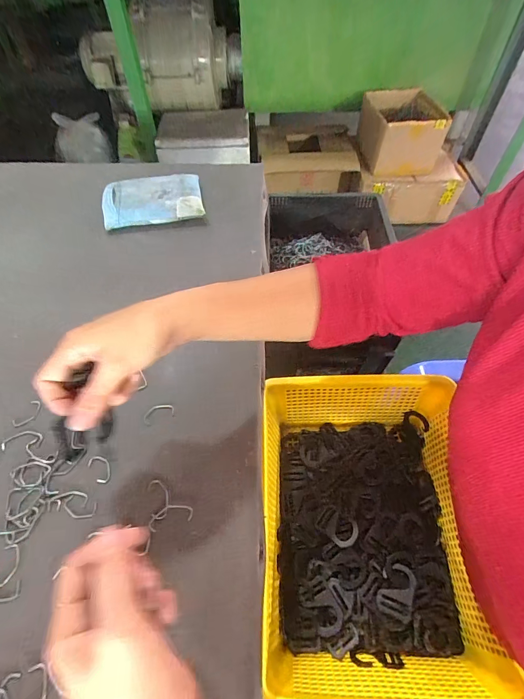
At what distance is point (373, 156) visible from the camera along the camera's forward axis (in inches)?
64.22

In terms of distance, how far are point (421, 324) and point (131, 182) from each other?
1.754 ft

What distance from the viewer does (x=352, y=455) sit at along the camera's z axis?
0.47 metres

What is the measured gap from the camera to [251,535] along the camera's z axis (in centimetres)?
32.7

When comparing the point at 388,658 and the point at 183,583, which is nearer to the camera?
the point at 183,583

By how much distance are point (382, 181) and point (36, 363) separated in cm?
170.0

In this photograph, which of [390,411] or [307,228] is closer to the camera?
[390,411]

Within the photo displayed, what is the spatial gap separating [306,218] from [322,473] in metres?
0.55

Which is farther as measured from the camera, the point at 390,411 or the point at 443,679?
the point at 390,411

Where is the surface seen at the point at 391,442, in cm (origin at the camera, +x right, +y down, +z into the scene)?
(17.4, 12.5, 47.7)

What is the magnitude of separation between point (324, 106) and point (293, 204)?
57.93 inches

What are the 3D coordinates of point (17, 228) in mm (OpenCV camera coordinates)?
(-412, -203, 596)

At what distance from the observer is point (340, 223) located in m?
0.82

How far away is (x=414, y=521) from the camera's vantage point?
0.41m

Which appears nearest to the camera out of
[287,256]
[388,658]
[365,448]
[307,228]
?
[388,658]

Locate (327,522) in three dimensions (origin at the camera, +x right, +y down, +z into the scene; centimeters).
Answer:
(7.8, 20.6, 42.3)

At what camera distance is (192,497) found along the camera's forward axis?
0.34 m

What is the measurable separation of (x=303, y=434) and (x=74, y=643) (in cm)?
35.5

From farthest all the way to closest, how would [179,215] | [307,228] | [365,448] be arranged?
[307,228], [179,215], [365,448]

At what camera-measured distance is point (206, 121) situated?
1.67m

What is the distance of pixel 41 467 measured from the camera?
35.6 cm

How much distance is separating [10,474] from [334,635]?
36.9 centimetres

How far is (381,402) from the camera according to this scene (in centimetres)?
47.1
